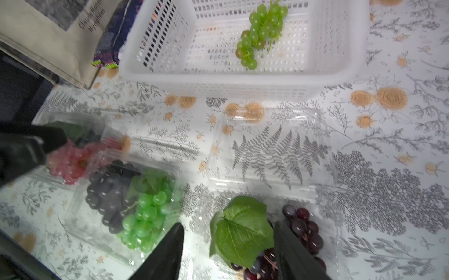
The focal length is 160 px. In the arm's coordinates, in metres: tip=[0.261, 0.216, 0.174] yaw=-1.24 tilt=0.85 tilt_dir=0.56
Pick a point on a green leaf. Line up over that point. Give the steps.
Green leaf: pixel (244, 231)
Where the gripper would land: (248, 217)
Error right in the image: about -0.006 m
Error up in the image: about -0.015 m
Image right, in the arm's axes = (cos(yaw), sin(yaw)) = (cos(-1.24), sin(-1.24)) = (0.325, -0.946)
Image up, in the arm's axes = (-sin(yaw), cos(yaw)) = (0.946, 0.325)
Move = error right * image right + error up * image up = -0.006 * (0.325, -0.946) + (-0.015) * (0.946, 0.325) = (-0.016, 0.001) m
New position = tip + move = (0.261, 0.216) + (-0.016, 0.001) = (0.245, 0.217) m
Distance to move = sqrt((-0.016)^2 + 0.001^2) = 0.016 m
Lined up before the move (within 0.02 m)? 0.016 < 0.02, so yes
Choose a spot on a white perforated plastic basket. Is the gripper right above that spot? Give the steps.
White perforated plastic basket: pixel (184, 36)
Where the gripper would land: (248, 217)
Error right in the image: about -0.139 m
Error up in the image: about 0.361 m
Image right, in the arm's axes = (cos(yaw), sin(yaw)) = (cos(-1.24), sin(-1.24)) = (0.325, -0.946)
Image up, in the arm's axes = (-sin(yaw), cos(yaw)) = (0.946, 0.325)
Move = error right * image right + error up * image up = -0.139 * (0.325, -0.946) + 0.361 * (0.946, 0.325) = (0.296, 0.249) m
New position = tip + move = (0.261, 0.216) + (0.296, 0.249) = (0.557, 0.465) m
Distance to move = sqrt(0.296^2 + 0.249^2) = 0.387 m
Lined up (within 0.02 m)? 0.387 >= 0.02, so no
